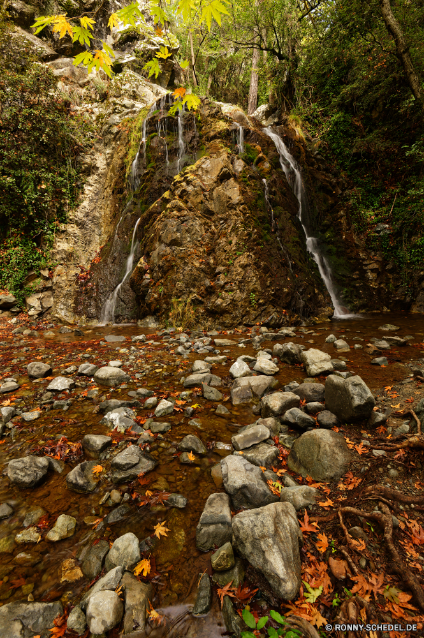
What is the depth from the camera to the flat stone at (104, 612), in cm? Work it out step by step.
Opposite edges: (101, 590), (101, 634)
Real size across the line of sight ≈ 24.2 cm
Size in the image = 634 - 590 = 44 px
Focal length ≈ 250 px
Depth = focal length · real size / size in the image = 250 · 24.2 / 44 = 137.5 cm
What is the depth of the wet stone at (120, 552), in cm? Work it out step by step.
Opposite edges: (126, 533), (126, 569)
Real size across the line of sight ≈ 24.6 cm
Size in the image = 569 - 533 = 36 px
Depth = focal length · real size / size in the image = 250 · 24.6 / 36 = 170.8 cm
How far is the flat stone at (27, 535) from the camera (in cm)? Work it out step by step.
Opposite edges: (14, 538), (41, 537)
Real size across the line of sight ≈ 19.8 cm
Size in the image = √((41 - 14)² + (538 - 537)²) = 27 px
Depth = focal length · real size / size in the image = 250 · 19.8 / 27 = 183.3 cm
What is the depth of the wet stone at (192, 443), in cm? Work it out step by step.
Opposite edges: (178, 445), (206, 449)
Real size across the line of sight ≈ 31.6 cm
Size in the image = √((206 - 178)² + (449 - 445)²) = 28 px
Depth = focal length · real size / size in the image = 250 · 31.6 / 28 = 282.1 cm
